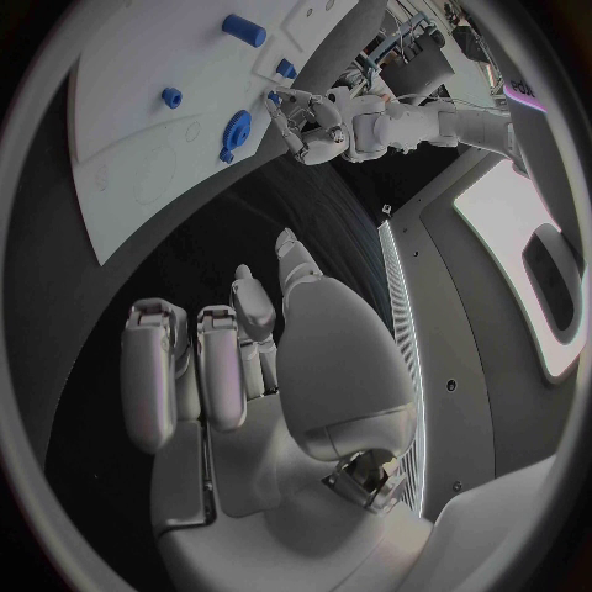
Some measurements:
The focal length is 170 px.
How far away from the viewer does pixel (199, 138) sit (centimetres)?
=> 17.0 centimetres from the camera.
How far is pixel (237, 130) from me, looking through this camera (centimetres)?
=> About 21.9 centimetres.
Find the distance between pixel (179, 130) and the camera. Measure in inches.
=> 5.0 inches or so.
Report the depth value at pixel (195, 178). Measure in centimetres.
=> 23.0 centimetres from the camera.
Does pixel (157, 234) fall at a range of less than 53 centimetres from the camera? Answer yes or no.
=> Yes.
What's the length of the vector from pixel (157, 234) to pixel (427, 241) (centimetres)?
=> It's about 249.7 centimetres.
